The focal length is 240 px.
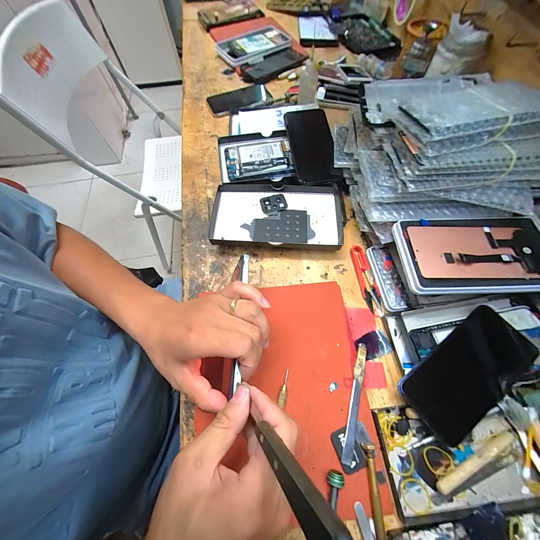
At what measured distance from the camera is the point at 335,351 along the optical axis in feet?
0.988

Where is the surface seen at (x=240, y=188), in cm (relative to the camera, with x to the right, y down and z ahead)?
(-5.0, -13.5, 39.0)

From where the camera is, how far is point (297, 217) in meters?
0.377

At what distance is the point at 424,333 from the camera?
0.287m

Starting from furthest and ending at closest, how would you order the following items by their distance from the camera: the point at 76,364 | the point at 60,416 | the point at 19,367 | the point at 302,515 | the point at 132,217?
the point at 132,217
the point at 76,364
the point at 60,416
the point at 19,367
the point at 302,515

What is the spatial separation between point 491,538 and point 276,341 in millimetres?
269

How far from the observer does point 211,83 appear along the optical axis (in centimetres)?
54.8

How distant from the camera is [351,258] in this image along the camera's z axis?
0.362 m

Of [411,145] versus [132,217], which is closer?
[411,145]

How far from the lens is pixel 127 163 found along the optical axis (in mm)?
1334

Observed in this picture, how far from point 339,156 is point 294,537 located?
0.478m

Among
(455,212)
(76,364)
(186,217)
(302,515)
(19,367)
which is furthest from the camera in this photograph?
(186,217)

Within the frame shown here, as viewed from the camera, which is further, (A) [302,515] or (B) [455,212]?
(B) [455,212]

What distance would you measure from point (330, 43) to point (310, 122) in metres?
0.310

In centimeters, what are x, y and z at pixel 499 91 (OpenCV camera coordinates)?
(24.5, -19.0, 25.1)

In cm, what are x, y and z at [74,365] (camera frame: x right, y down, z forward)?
(-20.8, 10.2, 25.0)

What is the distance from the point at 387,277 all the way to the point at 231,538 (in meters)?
0.307

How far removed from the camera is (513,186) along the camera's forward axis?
0.275 m

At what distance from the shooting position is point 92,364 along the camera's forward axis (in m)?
0.267

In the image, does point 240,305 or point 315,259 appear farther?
point 315,259

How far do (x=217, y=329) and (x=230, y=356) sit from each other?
0.027 m

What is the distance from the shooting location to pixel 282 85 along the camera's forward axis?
1.805ft

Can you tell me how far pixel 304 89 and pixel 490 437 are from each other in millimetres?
631
